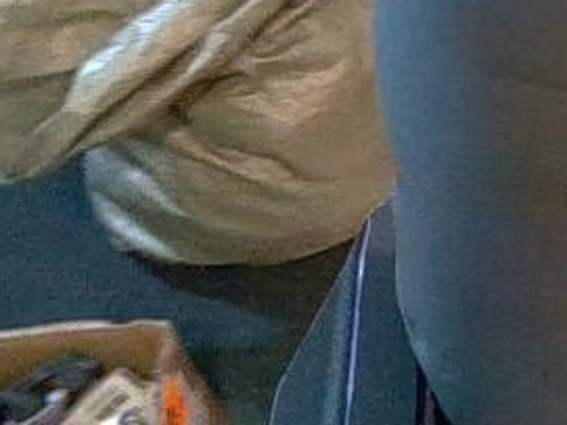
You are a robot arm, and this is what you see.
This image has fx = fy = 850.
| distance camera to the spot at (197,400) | 845mm |
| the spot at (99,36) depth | 791mm |
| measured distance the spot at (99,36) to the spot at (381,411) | 764mm |
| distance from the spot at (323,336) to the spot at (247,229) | 860mm |
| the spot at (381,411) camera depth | 67mm |
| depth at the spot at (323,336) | 78mm |
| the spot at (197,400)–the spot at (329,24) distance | 373mm |
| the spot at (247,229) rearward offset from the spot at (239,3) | 162mm |
